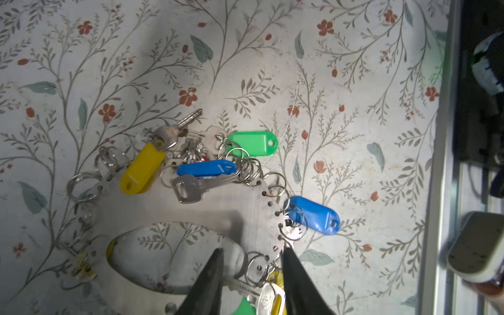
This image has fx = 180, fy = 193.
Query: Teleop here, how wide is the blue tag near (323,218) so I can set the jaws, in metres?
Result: 0.021
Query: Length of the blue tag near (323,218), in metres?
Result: 0.047
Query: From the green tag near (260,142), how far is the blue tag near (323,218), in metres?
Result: 0.084
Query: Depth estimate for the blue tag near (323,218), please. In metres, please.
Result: 0.156
